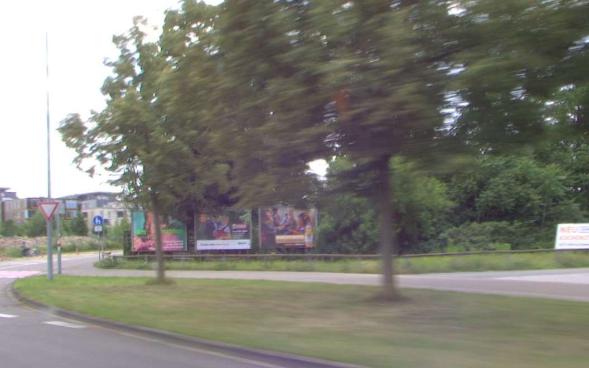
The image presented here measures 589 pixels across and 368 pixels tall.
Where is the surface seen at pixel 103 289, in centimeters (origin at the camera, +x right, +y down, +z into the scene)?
(-574, 307, 1660)

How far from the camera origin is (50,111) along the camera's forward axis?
886 inches

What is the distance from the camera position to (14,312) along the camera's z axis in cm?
1192

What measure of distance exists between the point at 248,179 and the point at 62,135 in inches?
335

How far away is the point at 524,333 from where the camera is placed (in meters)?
8.76

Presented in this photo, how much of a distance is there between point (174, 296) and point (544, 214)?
29237 millimetres

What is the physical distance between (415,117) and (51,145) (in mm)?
17615

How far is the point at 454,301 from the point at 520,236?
24.2 meters

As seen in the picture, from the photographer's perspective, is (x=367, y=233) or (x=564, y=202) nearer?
(x=367, y=233)

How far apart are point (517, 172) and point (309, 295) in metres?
25.8

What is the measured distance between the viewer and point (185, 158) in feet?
58.0

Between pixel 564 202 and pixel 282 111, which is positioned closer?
pixel 282 111

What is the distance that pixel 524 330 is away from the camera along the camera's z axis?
9.13m

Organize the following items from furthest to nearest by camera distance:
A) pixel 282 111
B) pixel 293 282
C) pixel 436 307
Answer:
pixel 293 282 > pixel 436 307 > pixel 282 111

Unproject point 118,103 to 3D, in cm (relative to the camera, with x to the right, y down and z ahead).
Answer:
(-531, -232, 1714)

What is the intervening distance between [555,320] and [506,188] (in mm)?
26441

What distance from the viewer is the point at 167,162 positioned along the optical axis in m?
16.6

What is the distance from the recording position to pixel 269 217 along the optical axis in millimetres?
35369

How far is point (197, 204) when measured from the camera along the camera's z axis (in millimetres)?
35743

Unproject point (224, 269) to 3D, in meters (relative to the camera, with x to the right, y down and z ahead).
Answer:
(-3.32, 3.93, 26.21)

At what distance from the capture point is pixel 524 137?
1078cm

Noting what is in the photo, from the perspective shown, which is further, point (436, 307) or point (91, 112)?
point (91, 112)

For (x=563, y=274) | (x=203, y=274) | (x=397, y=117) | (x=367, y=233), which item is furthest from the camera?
(x=367, y=233)
